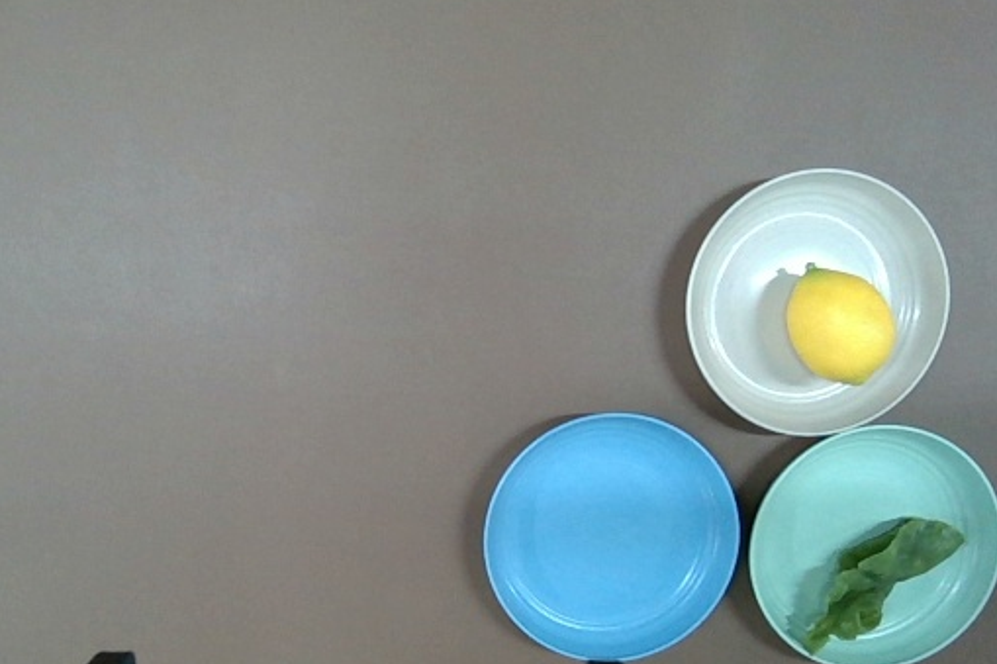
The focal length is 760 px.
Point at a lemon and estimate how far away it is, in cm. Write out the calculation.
Pixel: (841, 324)
Edge pixels: (826, 379), (854, 275)
Size in the image = sqrt((854 - 826)^2 + (379 - 275)^2) = 108 px
Physical size: about 7.5 cm
Distance from the camera = focal length * physical size / size in the image = 760 * 7.5 / 108 = 52.8 cm
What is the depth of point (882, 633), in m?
0.605
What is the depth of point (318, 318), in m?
0.585
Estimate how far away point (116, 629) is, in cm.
61.7
